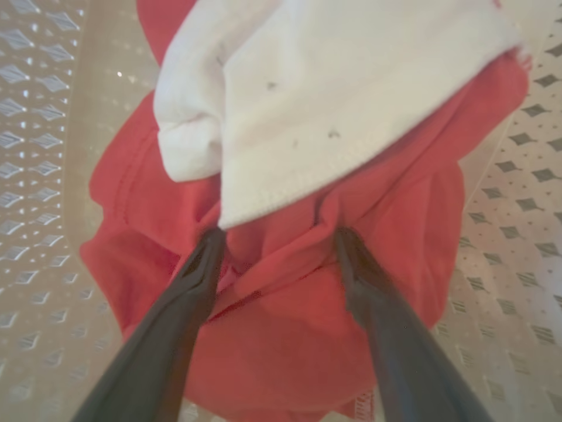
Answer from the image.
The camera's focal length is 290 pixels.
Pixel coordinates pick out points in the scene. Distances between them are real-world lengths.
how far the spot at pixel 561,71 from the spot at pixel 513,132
About 2.8cm.
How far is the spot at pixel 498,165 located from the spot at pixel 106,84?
About 17.9cm.
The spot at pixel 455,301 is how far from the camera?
About 13.0cm.
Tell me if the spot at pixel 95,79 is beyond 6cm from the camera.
Yes.
